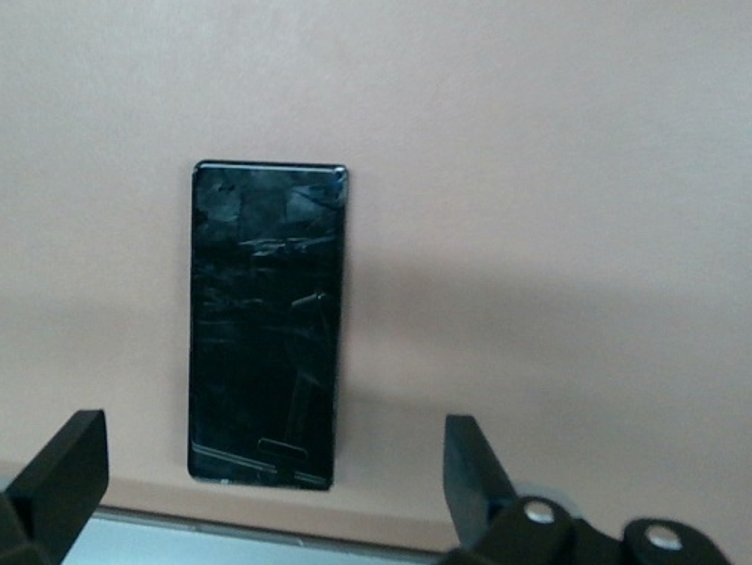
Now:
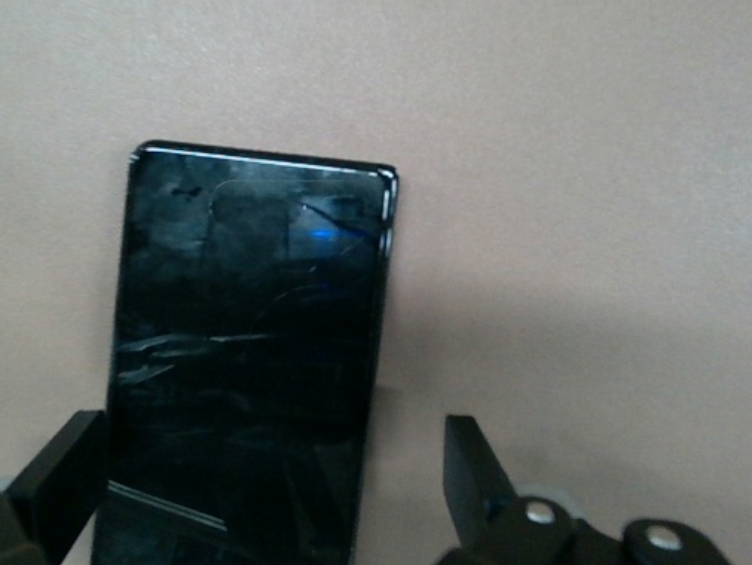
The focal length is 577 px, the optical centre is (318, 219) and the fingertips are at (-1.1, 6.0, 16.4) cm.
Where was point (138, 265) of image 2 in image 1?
[203, 232]
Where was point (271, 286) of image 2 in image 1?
[279, 237]
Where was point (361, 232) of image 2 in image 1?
[327, 205]
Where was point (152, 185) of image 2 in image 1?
[206, 185]
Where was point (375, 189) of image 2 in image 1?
[333, 180]
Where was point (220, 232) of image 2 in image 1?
[247, 210]
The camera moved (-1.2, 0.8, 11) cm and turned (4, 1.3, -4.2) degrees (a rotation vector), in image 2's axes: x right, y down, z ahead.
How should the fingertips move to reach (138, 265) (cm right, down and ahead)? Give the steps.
In image 1: (203, 232)
Lens distortion: small
With the camera's turn undone = (203, 232) rotated by (-4, -1.3, 4.2) degrees = (187, 264)
Shift in x = 187 - 138 = 49 px
Pixels from centre = 187 - 318 = -131 px
Depth = (focal length * move right - pixels from centre * move ahead) / shift = (577 * (-1.2) - (-131) * 11) / 49 = (-692.4 - (-1441)) / 49 = 748.6 / 49 = 15.3 cm
Right of the camera = (x - centre x) * depth / focal length = (138 - 318) * 15.3 / 577 = -4.8 cm
Down from the camera = (y - centre y) * depth / focal length = (265 - 219) * 15.3 / 577 = 1.2 cm
From the fingertips = (right, down, depth) - fingertips = (-4.8, 1.2, 15.3) - (-1.1, 6.0, 16.4) = (-3.7, -4.8, -1.1) cm
Would the fingertips close on that exact spot? no
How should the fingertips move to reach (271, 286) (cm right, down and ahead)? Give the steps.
In image 1: (279, 237)
Lens distortion: small, but there's too little parallax to triangulate reliably
Depth by eye ≈ 14.7 cm
Right of the camera = (x - centre x) * depth / focal length = (271 - 318) * 14.7 / 577 = -1.2 cm
Down from the camera = (y - centre y) * depth / focal length = (286 - 219) * 14.7 / 577 = 1.7 cm
From the fingertips = (right, down, depth) - fingertips = (-1.2, 1.7, 14.7) - (-1.1, 6.0, 16.4) = (-0.1, -4.3, -1.7) cm
Would the fingertips close on that exact spot? no
